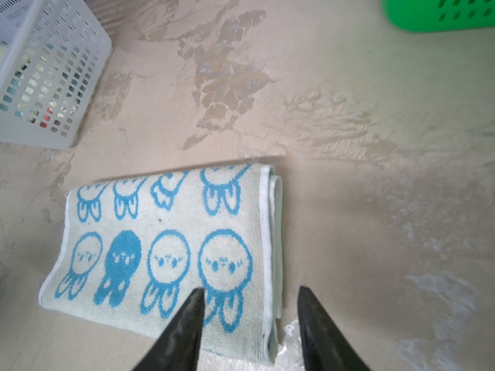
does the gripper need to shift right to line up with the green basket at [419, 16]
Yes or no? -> Yes.
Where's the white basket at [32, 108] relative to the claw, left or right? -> left
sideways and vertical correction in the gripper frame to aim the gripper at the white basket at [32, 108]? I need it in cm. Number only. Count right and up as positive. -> -28.0, 4.6
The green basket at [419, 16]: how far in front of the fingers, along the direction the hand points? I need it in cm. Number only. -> 11.8
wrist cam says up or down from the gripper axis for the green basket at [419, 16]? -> up
